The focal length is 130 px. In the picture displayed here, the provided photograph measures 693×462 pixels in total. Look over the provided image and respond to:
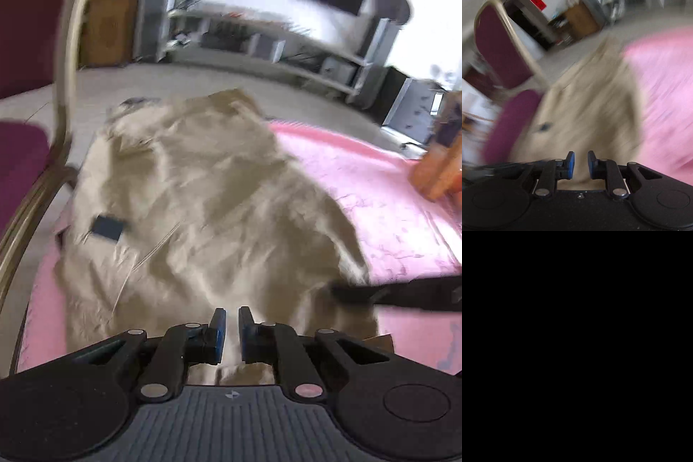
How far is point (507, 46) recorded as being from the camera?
16.27 inches

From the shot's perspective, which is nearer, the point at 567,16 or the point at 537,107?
the point at 537,107

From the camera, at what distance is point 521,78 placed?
522mm

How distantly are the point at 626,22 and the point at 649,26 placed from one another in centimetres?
49.7

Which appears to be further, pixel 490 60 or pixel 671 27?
pixel 671 27

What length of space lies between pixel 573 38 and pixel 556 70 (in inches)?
32.12

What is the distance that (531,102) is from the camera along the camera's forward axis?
508 mm

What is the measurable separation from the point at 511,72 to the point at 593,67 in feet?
1.239

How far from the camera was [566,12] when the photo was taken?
1576 millimetres

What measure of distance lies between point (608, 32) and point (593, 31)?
0.318 meters

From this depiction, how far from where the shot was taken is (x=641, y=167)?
0.236ft

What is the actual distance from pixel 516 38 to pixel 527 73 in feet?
0.498

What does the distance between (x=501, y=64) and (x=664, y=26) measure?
1597mm

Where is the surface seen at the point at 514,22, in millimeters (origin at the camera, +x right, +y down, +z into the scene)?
(-1593, -2372, 2426)

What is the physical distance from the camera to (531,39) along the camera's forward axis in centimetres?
282.8

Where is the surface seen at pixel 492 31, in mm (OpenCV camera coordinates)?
(-355, -355, 376)

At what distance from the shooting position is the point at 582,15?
155.8 centimetres

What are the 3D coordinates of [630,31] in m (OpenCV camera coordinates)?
(0.629, -1.041, 1.266)

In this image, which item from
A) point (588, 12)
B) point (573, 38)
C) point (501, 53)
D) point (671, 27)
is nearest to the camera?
point (501, 53)

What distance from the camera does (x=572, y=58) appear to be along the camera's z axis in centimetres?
168.9

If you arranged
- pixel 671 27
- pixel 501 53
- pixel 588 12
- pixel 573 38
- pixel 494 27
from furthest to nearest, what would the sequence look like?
1. pixel 573 38
2. pixel 588 12
3. pixel 671 27
4. pixel 501 53
5. pixel 494 27

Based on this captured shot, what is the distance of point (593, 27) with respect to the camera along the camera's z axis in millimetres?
1697

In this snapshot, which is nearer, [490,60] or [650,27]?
[490,60]
